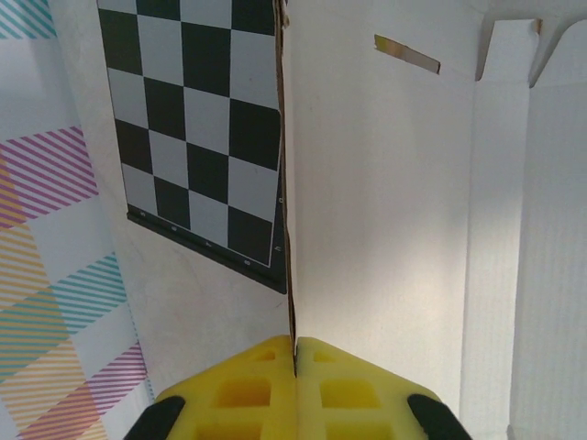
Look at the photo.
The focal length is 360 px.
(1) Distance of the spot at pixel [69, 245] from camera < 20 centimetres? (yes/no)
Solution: no
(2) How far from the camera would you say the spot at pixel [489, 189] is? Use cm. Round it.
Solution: 21
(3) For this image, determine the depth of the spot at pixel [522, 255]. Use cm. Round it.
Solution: 21
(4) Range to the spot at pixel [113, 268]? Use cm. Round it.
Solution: 49
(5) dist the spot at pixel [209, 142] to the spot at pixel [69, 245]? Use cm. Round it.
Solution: 29
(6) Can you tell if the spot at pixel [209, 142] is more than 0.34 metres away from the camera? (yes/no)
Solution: no
